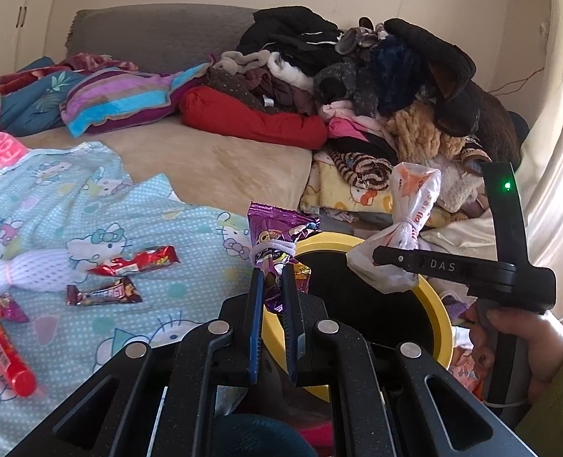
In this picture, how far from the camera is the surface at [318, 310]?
3.6 inches.
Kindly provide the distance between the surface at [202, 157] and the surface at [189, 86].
15.2 inches.
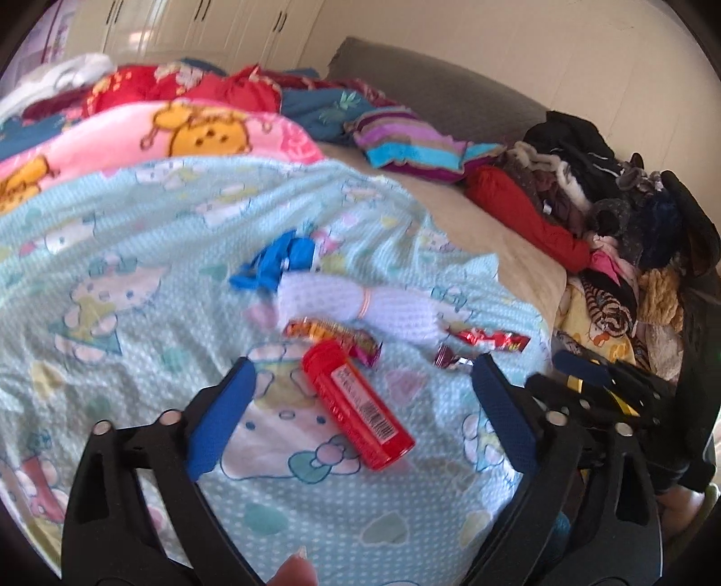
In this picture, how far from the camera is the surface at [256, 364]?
7.4 inches.
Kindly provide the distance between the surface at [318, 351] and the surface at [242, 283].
4.0 inches.
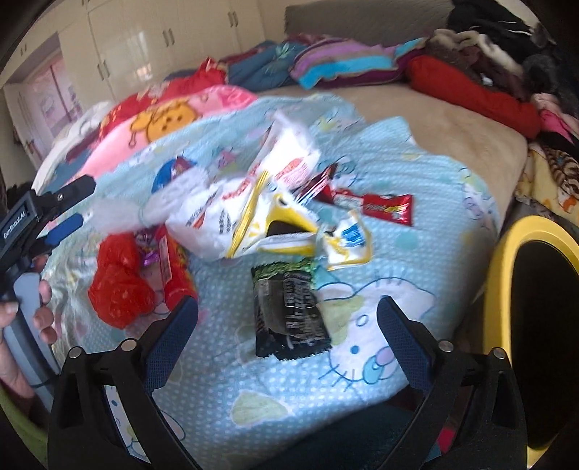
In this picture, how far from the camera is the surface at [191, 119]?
18.8 inches.
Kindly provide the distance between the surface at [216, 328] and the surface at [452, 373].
6.0 inches.
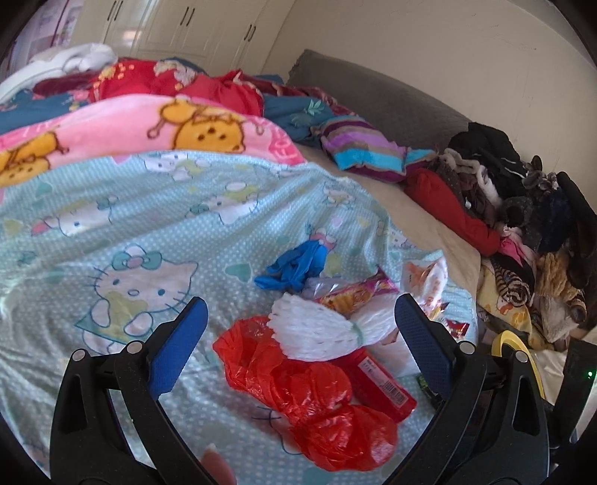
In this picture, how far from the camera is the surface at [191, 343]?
3.4 inches.
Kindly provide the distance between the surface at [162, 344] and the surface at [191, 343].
0.9 inches.
